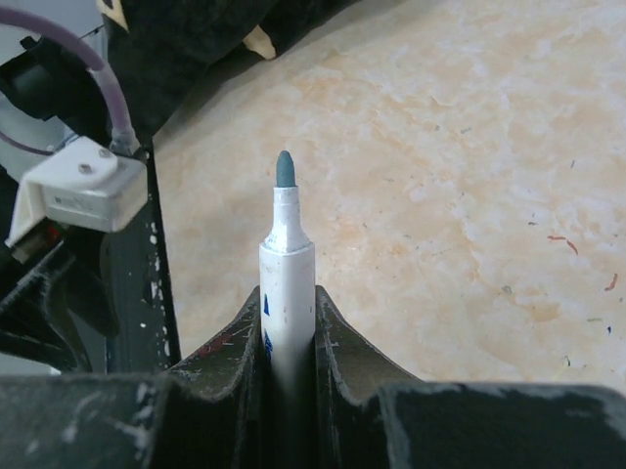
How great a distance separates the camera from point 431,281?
0.326m

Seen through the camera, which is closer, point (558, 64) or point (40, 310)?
point (40, 310)

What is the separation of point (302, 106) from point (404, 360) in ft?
0.960

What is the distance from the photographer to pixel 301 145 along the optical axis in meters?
0.439

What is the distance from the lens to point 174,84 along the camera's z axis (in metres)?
0.474

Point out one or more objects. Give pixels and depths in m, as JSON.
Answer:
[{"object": "white-barrelled marker pen", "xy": [288, 278], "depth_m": 0.091}]

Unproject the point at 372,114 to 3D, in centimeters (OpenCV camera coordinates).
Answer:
(5.9, -12.0, 42.7)

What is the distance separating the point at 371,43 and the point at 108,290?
0.379m

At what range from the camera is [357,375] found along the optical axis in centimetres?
7.6

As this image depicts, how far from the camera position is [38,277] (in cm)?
22.8

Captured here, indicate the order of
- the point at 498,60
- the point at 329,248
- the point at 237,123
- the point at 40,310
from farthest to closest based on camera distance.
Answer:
the point at 237,123
the point at 498,60
the point at 329,248
the point at 40,310

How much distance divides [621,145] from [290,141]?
290 millimetres

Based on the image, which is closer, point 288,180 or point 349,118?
point 288,180

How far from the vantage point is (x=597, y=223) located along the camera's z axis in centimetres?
30.7

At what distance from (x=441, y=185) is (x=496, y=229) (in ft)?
0.198

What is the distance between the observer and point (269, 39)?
0.504 meters

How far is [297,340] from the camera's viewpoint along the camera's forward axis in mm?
97

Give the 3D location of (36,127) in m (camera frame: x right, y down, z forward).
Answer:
(-0.418, -0.162, 0.626)
